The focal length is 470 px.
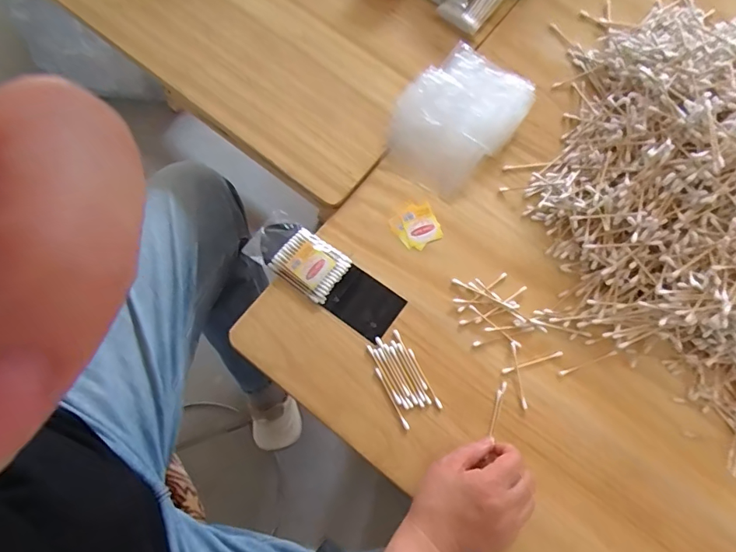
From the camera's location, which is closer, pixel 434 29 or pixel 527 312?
pixel 527 312

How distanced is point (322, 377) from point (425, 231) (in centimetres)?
20.2

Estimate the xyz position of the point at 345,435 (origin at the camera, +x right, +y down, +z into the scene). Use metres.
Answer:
(-0.023, 0.167, 0.491)

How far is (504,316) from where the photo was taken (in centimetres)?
51.9

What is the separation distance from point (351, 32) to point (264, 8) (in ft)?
0.377

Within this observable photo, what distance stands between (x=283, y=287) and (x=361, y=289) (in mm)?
87

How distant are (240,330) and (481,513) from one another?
30.0cm

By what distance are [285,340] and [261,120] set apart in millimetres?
264

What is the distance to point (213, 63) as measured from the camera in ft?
1.935

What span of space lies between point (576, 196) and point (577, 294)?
109 mm

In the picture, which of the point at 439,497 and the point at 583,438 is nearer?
the point at 439,497

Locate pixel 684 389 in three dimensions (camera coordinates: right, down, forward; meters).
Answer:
(0.338, 0.121, 0.501)

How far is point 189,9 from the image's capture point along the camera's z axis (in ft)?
1.948

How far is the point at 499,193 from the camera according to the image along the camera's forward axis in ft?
1.826

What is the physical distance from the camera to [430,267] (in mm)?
536

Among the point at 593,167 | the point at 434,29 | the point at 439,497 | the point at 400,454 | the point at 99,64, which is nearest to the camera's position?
the point at 439,497

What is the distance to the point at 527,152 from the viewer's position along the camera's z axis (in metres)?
0.573

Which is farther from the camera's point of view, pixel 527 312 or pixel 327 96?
pixel 327 96

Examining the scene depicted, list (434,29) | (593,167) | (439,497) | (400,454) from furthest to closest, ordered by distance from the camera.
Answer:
1. (434,29)
2. (593,167)
3. (400,454)
4. (439,497)

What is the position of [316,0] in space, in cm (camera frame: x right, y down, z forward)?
(-6.6, -35.3, 60.1)

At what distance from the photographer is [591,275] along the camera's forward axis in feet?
1.689

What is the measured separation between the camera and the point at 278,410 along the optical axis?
0.820 meters

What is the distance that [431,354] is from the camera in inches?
20.08
